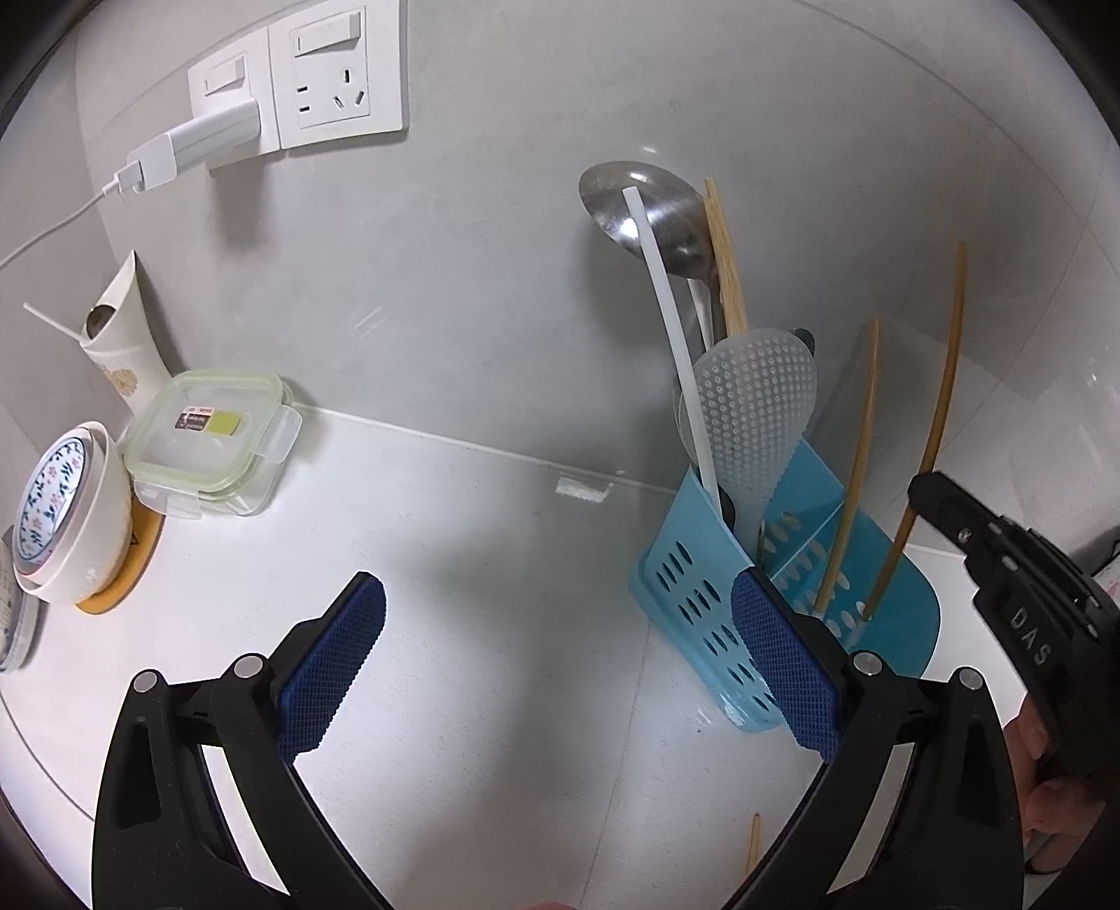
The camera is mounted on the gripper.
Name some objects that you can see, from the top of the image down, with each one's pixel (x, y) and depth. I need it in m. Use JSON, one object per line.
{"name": "metal ladle", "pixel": [677, 217], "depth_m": 0.131}
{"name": "translucent plastic slotted spoon", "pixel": [757, 388], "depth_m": 0.157}
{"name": "clear plastic food container", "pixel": [211, 441], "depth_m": 0.260}
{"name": "blue plastic utensil holder", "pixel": [684, 582], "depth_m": 0.226}

